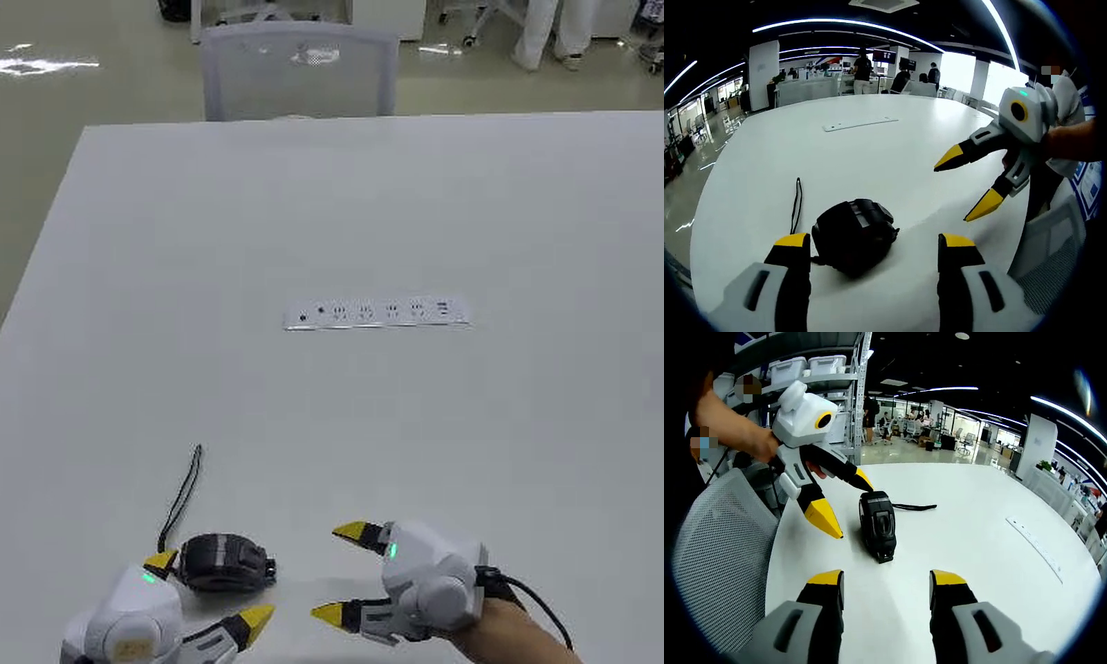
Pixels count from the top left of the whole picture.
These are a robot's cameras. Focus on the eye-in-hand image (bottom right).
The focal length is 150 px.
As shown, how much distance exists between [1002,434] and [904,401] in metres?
4.483

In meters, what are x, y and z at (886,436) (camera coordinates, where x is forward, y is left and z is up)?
(4.379, 0.055, 2.157)

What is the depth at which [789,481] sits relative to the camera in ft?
0.413

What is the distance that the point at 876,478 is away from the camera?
0.469m

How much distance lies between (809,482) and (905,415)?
6468 millimetres

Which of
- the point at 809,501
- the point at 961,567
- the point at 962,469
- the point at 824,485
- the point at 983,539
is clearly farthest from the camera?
the point at 962,469

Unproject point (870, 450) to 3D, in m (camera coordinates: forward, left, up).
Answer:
(3.623, 0.458, 1.342)

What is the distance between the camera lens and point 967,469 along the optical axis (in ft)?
2.204

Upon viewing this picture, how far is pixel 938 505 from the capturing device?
0.363m

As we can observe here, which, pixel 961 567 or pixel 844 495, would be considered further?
pixel 844 495

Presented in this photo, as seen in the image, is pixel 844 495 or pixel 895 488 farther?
pixel 895 488

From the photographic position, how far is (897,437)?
528.4cm

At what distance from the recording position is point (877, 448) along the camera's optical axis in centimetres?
397.4

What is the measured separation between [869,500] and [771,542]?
0.801 ft

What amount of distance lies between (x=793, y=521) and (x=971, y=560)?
36.4cm

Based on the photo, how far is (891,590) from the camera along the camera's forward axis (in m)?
0.176

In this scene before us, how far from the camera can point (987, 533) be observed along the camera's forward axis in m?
0.278

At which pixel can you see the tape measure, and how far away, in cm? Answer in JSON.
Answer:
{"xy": [877, 524], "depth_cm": 19.8}
